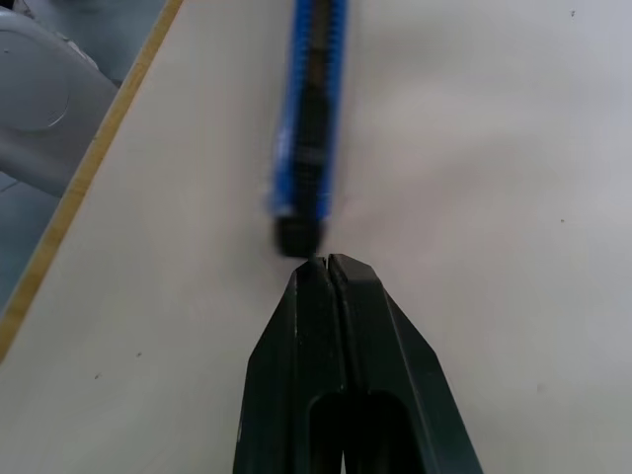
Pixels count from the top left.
Relative to the camera, the point at (x=382, y=390) sits at a depth of 0.058 meters.
Relative to the camera, the point at (x=419, y=393) sits at a depth of 0.059 meters.
Relative to the camera, the point at (x=301, y=267) sits at a depth of 0.088 meters.
Relative to the camera, the point at (x=332, y=306) sits at a depth of 0.071 meters.
